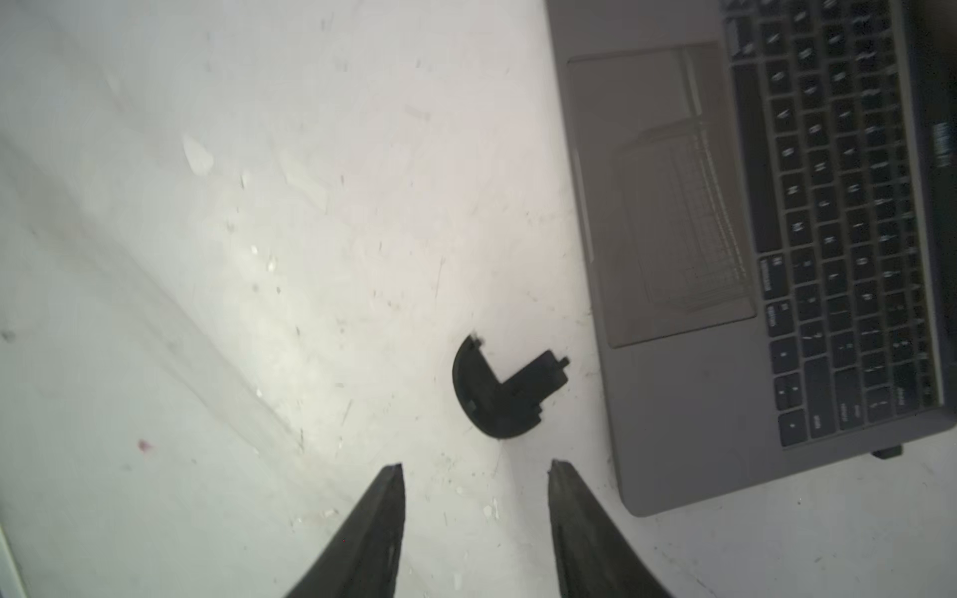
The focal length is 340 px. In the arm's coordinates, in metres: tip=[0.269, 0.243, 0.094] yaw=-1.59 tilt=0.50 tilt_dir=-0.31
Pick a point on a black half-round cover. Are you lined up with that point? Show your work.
Black half-round cover: at (498, 398)
Going straight down, the gripper lands at: (451, 401)
Error right in the picture ≈ 0.025 m
Error up in the picture ≈ 0.000 m
Picture right, in the arm's axes = (cos(yaw), sin(yaw)) = (cos(-1.59), sin(-1.59)) = (-0.019, -1.000)
Picture up, in the arm's axes = (-sin(yaw), cos(yaw)) = (1.000, -0.019)
Move = error right × picture right + error up × picture up = 0.025 × (-0.019, -1.000) + 0.000 × (1.000, -0.019) = (0.000, -0.025) m
Goal = tip + move = (0.269, 0.243) + (0.000, -0.025) = (0.269, 0.218) m
Distance to move = √(0.000² + (-0.025)²) = 0.025 m
Lined up (within 0.02 m)? 0.025 ≥ 0.02, so no
